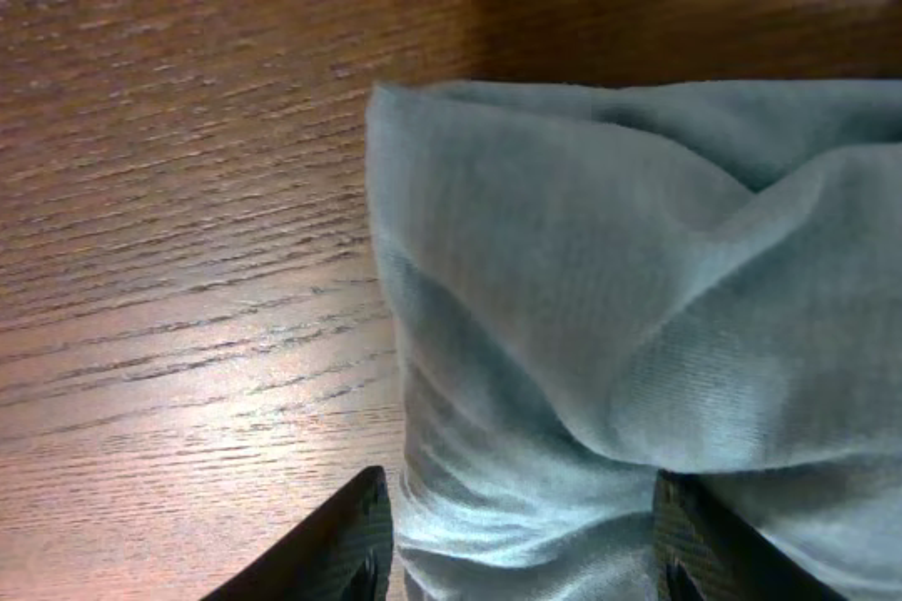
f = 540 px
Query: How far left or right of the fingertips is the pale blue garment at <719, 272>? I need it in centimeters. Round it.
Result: right 3
